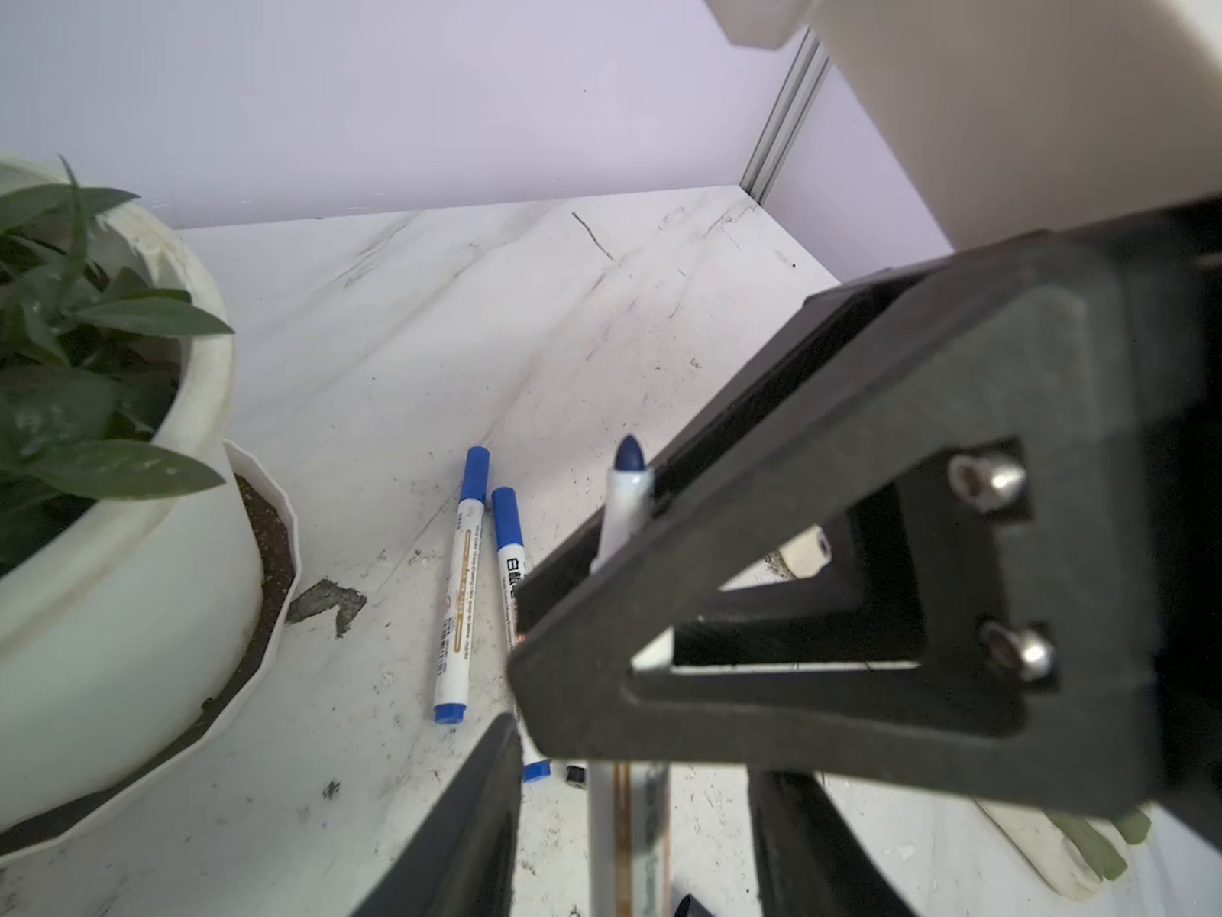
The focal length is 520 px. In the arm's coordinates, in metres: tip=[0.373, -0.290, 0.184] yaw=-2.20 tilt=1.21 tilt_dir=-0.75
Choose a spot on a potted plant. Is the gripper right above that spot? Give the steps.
Potted plant: pixel (91, 565)
Going straight down, the gripper lands at: (635, 750)
Error right in the image ≈ -0.107 m
Error up in the image ≈ 0.028 m
Image right, in the arm's axes = (cos(yaw), sin(yaw)) = (cos(-2.20), sin(-2.20)) = (-0.589, -0.808)
Image up, in the arm's axes = (-sin(yaw), cos(yaw)) = (0.808, -0.589)
Move = error right × image right + error up × image up = -0.107 × (-0.589, -0.808) + 0.028 × (0.808, -0.589) = (0.086, 0.070) m
New position = tip + move = (0.373, -0.290) + (0.086, 0.070) = (0.459, -0.220) m
Distance to move = √(0.086² + 0.070²) = 0.111 m
Lined up (within 0.02 m)? 0.111 ≥ 0.02, so no
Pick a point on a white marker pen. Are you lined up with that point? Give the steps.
White marker pen: pixel (452, 682)
Going straight down, the gripper lands at: (635, 750)
Error right in the image ≈ -0.038 m
Error up in the image ≈ 0.056 m
Image right, in the arm's axes = (cos(yaw), sin(yaw)) = (cos(-2.20), sin(-2.20)) = (-0.589, -0.808)
Image up, in the arm's axes = (-sin(yaw), cos(yaw)) = (0.808, -0.589)
Move = error right × image right + error up × image up = -0.038 × (-0.589, -0.808) + 0.056 × (0.808, -0.589) = (0.068, -0.002) m
New position = tip + move = (0.373, -0.290) + (0.068, -0.002) = (0.441, -0.292) m
Distance to move = √(0.068² + (-0.002)²) = 0.068 m
Lined up (within 0.02 m)? 0.068 ≥ 0.02, so no
